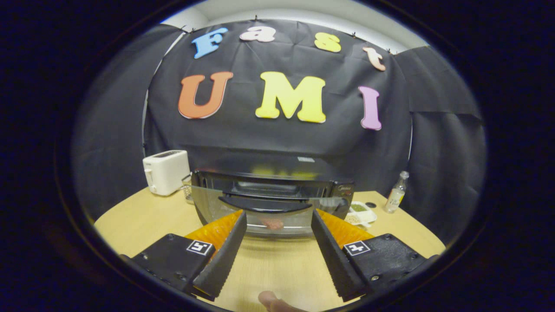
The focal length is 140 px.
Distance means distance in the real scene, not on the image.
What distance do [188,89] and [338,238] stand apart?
34.45 inches

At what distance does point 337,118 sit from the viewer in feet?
2.11

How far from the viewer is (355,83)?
611 mm

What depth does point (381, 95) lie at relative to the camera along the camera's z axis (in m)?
0.61

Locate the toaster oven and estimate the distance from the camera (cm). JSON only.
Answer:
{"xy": [268, 180], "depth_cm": 24.0}

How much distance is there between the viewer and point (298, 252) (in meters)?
0.25

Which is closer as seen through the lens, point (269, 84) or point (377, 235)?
point (377, 235)

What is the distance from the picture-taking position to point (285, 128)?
0.64 m

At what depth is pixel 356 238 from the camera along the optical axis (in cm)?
7.7

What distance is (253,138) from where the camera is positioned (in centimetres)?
63.0

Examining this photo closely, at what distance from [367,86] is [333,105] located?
313mm

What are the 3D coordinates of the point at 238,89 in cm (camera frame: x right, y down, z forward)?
(-21.1, -38.8, 58.9)

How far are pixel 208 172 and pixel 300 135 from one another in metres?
0.49

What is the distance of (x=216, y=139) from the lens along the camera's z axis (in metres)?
0.61

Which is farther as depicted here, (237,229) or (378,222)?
(378,222)

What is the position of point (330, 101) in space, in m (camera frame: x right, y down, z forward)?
(0.254, -0.336, 0.635)

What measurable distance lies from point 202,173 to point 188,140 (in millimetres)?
495

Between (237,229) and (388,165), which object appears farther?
(388,165)

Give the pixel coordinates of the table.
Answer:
(138, 220)
